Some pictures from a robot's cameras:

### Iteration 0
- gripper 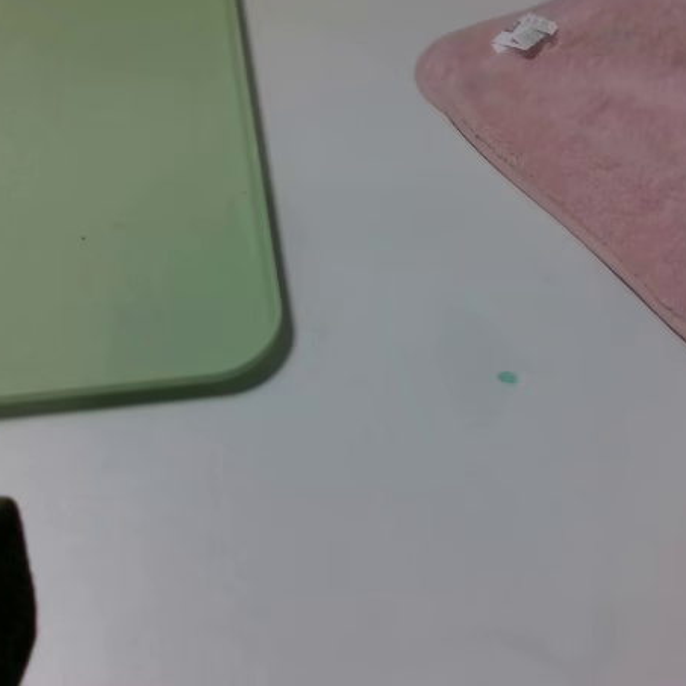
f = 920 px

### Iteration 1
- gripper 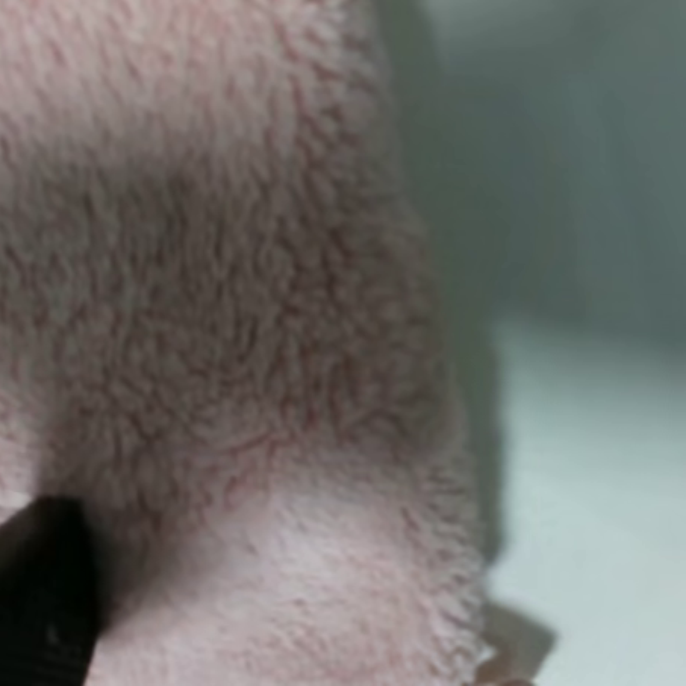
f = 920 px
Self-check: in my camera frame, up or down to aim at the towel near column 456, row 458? Up.
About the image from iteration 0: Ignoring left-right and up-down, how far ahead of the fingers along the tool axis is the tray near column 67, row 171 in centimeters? 32.4 cm.
